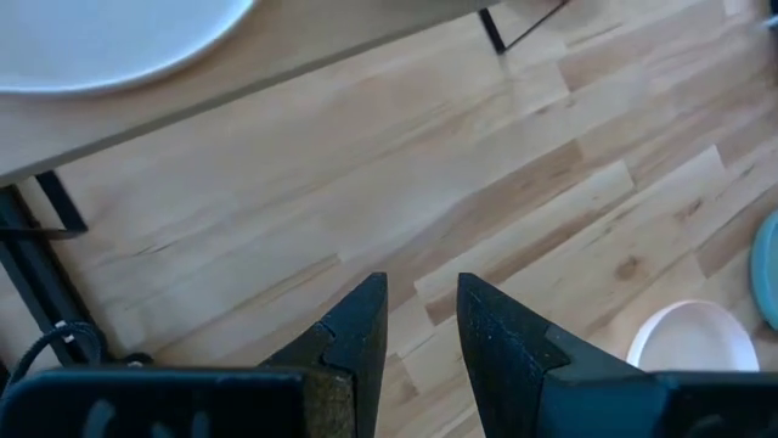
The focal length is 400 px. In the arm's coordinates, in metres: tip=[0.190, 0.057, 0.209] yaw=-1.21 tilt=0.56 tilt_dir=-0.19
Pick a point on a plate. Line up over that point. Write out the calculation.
Plate: at (82, 46)
Where the gripper would land: (319, 276)
Offset right in the picture ≈ -0.117 m
Offset up in the picture ≈ 0.094 m
Picture right, in the arm's axes = (cos(yaw), sin(yaw)) = (cos(-1.21), sin(-1.21)) = (0.353, -0.936)
Picture up, in the arm's axes = (-sin(yaw), cos(yaw)) = (0.936, 0.353)
Move = offset right × picture right + offset up × picture up = -0.117 × (0.353, -0.936) + 0.094 × (0.936, 0.353) = (0.047, 0.143) m
Goal = tip + move = (0.190, 0.057) + (0.047, 0.143) = (0.237, 0.200) m
Length of the move = √(0.047² + 0.143²) = 0.151 m
Lined up to begin with (within 0.02 m)? 0.151 ≥ 0.02, so no
